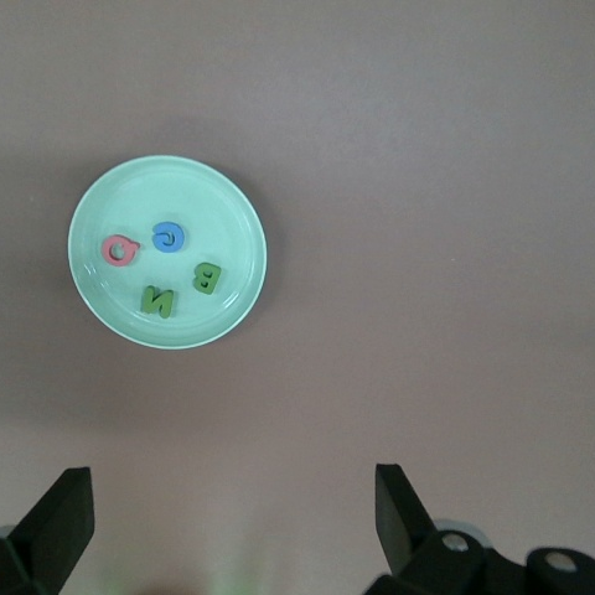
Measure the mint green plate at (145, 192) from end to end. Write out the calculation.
Actual span ≈ 19.7 cm
Opposite edges: (68, 252), (265, 252)
Span in pixels = 265 − 68 = 197 px
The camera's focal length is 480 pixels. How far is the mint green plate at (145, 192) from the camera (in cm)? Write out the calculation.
Depth = focal length × actual span / span in pixels = 480 × 19.7 / 197 = 48.0 cm
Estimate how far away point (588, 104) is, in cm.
46.6
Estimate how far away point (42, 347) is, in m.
0.533
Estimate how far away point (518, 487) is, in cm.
60.7
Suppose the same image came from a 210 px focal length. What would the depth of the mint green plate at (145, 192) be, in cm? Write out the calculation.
Depth = focal length × actual span / span in pixels = 210 × 19.7 / 197 = 21.0 cm
